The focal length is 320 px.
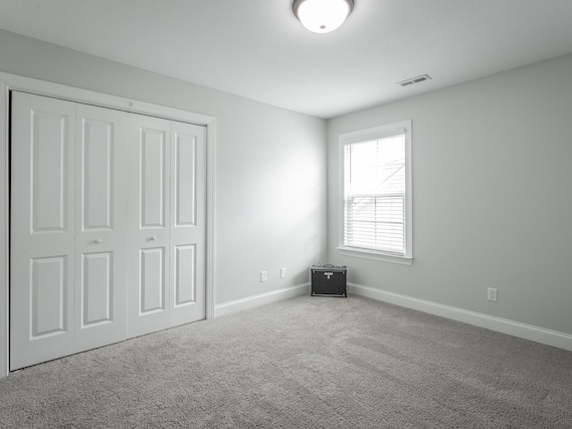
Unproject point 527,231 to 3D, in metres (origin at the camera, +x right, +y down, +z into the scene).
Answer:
(2.28, 0.16, 2.96)

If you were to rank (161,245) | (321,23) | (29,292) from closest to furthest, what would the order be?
(321,23)
(29,292)
(161,245)

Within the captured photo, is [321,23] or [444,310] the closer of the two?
[321,23]

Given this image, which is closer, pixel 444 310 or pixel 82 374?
pixel 82 374

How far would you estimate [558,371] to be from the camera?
7.73 ft

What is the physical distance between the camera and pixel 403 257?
3911mm

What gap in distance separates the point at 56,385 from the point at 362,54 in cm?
349

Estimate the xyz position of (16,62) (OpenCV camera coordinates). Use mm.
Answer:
(-2049, -1156, 2467)

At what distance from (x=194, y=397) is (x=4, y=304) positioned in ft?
5.27

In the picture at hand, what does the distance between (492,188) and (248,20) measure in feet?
9.08

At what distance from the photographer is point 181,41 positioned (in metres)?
2.57

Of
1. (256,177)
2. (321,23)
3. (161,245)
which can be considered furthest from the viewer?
(256,177)

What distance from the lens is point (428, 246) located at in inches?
146

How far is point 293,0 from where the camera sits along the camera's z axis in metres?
2.05

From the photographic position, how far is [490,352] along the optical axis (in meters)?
2.68

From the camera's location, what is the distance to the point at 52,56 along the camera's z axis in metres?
2.62

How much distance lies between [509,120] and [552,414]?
8.20 feet

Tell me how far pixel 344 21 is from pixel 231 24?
815 mm

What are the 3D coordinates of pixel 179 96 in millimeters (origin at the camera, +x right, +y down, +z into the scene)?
(-1104, -1222, 3329)

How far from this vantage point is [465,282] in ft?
11.1

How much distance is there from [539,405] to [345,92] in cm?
327

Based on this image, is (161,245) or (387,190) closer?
(161,245)

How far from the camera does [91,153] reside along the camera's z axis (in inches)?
110
